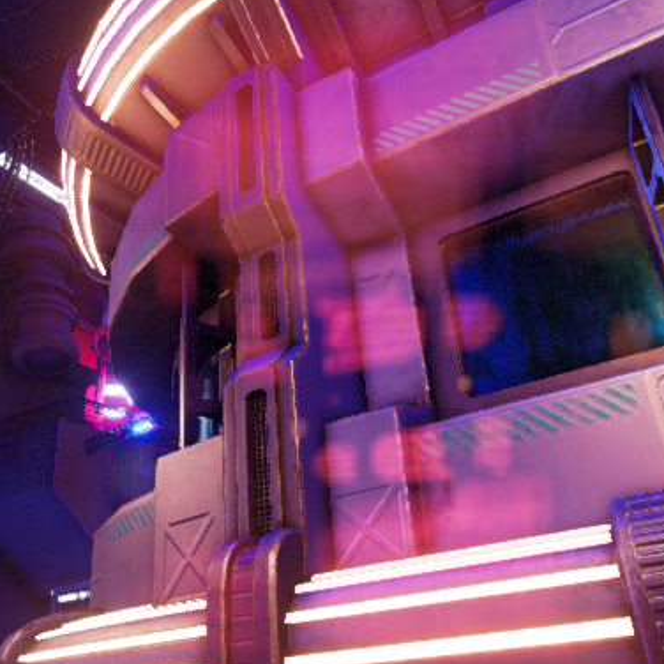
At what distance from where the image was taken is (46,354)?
87.4 ft

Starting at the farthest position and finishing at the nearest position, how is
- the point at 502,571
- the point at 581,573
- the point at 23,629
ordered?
the point at 23,629
the point at 502,571
the point at 581,573

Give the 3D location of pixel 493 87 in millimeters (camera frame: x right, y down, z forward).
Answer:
(921, -1343, 3272)

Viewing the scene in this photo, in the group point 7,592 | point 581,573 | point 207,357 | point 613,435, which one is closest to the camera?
point 581,573

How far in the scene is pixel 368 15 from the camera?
437 cm

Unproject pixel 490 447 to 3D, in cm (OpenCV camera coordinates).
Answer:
(72, 53, 246)

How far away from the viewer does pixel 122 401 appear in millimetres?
61521

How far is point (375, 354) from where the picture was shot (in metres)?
3.47

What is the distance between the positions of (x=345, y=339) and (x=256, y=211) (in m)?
0.86

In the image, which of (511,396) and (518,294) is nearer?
(511,396)

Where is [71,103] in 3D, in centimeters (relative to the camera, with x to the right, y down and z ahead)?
(-211, -184, 524)

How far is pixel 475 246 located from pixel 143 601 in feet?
9.59

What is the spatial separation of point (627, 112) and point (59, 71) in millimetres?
12686

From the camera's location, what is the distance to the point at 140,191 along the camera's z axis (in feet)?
18.7

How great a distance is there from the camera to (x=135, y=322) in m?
4.84

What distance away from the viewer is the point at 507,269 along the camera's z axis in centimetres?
357

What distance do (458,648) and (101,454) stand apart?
80.3 ft

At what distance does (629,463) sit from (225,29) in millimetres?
4110

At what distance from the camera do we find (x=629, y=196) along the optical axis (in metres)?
3.35

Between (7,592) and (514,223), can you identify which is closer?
(514,223)

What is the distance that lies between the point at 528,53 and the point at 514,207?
0.81 meters

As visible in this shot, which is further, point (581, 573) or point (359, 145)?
point (359, 145)

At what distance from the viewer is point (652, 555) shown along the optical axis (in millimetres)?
1473
